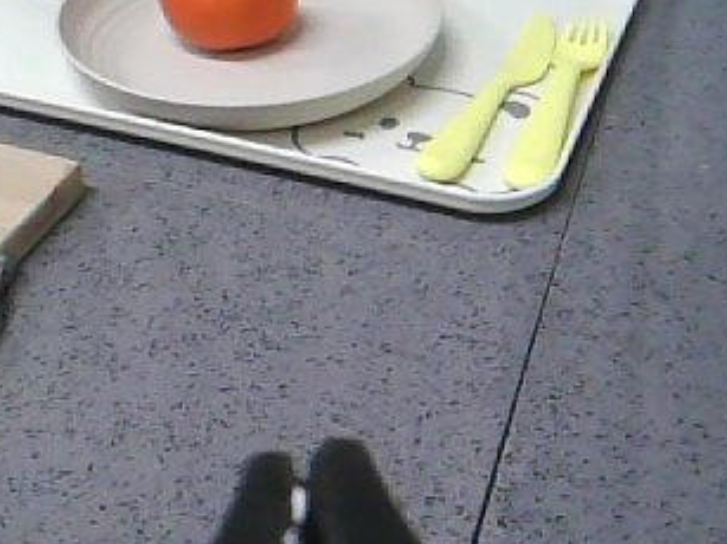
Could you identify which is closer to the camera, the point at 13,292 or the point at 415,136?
the point at 13,292

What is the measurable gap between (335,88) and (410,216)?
0.330 feet

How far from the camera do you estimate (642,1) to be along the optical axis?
0.664m

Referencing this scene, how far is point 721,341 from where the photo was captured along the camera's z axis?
443mm

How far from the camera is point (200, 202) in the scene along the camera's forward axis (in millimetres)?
509

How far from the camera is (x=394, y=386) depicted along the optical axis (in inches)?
16.56

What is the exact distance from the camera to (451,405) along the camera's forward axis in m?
0.414

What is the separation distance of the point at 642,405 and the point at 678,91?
0.739 feet

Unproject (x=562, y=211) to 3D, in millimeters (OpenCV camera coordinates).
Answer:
(85, -26, 505)

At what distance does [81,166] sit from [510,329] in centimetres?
19.7

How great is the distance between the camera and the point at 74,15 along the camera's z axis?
0.595 m

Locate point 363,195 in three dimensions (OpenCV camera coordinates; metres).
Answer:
(0.000, -0.034, 0.513)

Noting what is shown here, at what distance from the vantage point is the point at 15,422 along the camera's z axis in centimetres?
40.4

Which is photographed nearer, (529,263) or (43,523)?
(43,523)

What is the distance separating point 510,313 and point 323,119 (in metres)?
0.155

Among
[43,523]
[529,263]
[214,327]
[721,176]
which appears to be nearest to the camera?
[43,523]

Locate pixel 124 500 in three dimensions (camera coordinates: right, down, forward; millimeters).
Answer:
(-78, 74, 379)

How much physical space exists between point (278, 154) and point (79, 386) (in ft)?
0.489

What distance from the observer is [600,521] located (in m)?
0.377

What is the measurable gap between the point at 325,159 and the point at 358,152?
0.029 metres

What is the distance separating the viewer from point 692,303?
0.460m

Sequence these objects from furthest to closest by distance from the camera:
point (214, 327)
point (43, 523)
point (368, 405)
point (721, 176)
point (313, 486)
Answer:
point (721, 176)
point (214, 327)
point (368, 405)
point (43, 523)
point (313, 486)

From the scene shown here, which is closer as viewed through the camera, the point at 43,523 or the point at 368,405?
the point at 43,523
